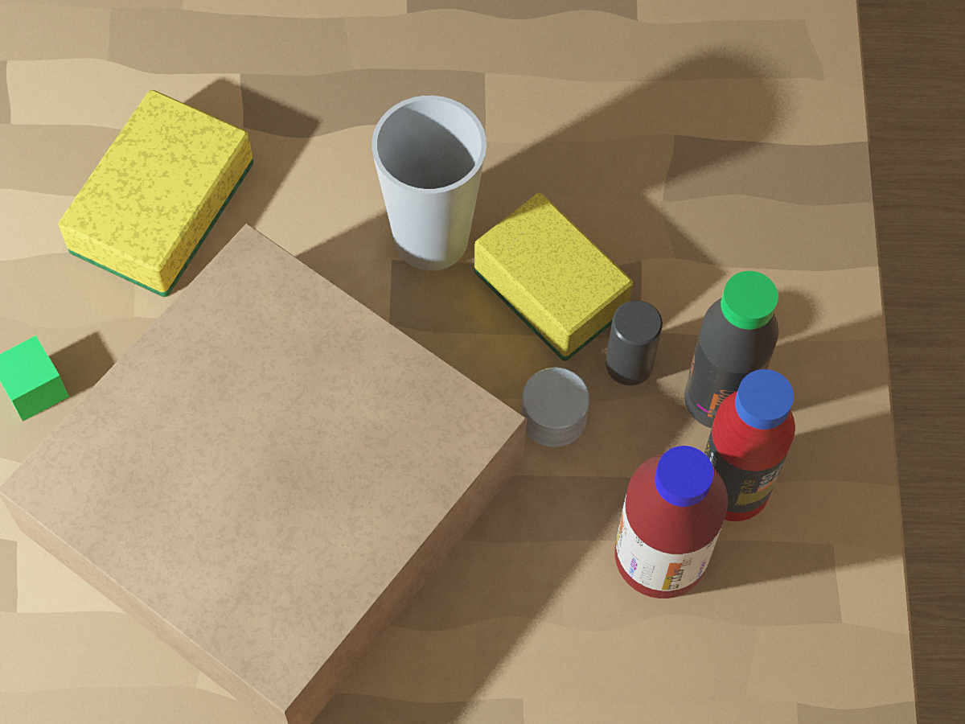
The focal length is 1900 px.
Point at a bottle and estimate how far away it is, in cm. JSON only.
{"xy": [670, 523], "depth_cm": 103.0}
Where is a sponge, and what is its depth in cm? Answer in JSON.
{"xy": [157, 193], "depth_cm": 119.0}
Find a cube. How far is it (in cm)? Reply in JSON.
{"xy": [30, 378], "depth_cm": 114.1}
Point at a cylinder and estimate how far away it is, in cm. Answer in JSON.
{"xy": [633, 342], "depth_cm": 112.5}
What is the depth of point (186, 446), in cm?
108.5
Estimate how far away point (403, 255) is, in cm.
120.8
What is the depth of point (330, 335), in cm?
111.6
